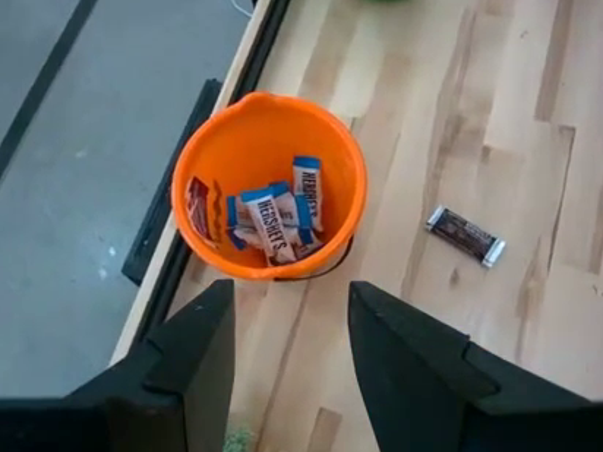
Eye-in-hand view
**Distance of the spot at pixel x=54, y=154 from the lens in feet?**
5.1 feet.

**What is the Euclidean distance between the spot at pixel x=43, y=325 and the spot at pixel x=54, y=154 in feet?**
1.9 feet.

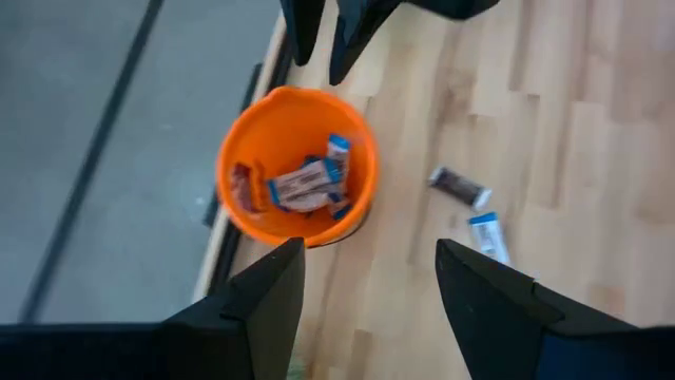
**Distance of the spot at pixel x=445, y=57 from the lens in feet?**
1.6 feet.

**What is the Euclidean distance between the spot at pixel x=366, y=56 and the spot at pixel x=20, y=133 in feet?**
6.2 feet.

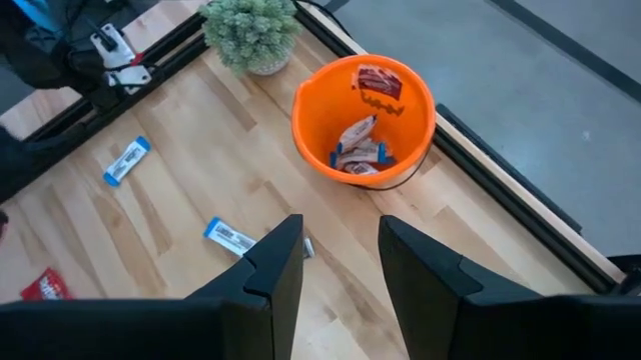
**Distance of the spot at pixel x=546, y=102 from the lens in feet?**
4.5 feet.

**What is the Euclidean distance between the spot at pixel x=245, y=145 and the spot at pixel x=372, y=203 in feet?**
0.8 feet.

